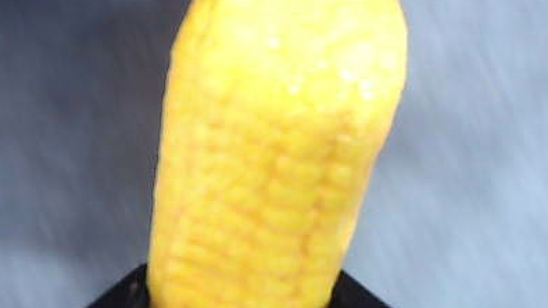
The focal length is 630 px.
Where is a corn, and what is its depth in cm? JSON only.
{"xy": [285, 83], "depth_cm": 9.0}
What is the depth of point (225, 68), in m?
0.092
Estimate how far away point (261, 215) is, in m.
0.097
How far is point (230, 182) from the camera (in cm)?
9.7
